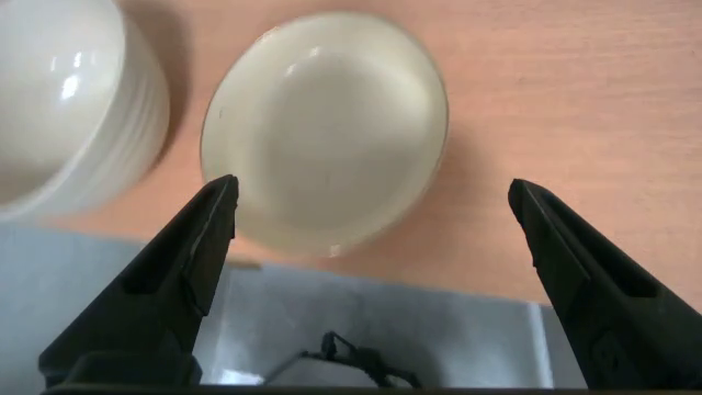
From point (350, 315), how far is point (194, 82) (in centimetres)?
79.4

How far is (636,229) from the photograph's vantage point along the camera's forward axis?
16.4 cm

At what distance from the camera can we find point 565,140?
0.18 meters

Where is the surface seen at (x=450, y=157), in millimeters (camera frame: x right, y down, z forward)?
(56, -21, 197)

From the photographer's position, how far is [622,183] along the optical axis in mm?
172

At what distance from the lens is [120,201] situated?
0.24 meters

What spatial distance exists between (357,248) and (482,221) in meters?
0.07

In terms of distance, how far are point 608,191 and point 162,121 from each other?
252 mm

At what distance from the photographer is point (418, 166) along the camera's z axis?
0.652ft

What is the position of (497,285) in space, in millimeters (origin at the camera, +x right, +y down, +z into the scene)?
(71, 43, 171)

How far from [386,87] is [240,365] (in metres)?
0.99

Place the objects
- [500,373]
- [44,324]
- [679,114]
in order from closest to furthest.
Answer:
[679,114] < [44,324] < [500,373]

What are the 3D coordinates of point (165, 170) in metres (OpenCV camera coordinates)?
(-0.125, -0.017, 0.244)

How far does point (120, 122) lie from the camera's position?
19.2cm

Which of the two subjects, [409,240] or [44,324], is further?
[44,324]

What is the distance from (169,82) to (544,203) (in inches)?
10.61

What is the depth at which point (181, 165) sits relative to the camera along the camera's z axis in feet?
0.79

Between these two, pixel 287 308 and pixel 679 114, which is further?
pixel 287 308

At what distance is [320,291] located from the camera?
38.40 inches

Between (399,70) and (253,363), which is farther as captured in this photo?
(253,363)

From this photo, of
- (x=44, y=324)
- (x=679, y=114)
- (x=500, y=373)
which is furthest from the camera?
(x=500, y=373)

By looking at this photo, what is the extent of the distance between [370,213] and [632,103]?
0.15 metres

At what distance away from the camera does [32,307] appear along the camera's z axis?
1.580 feet
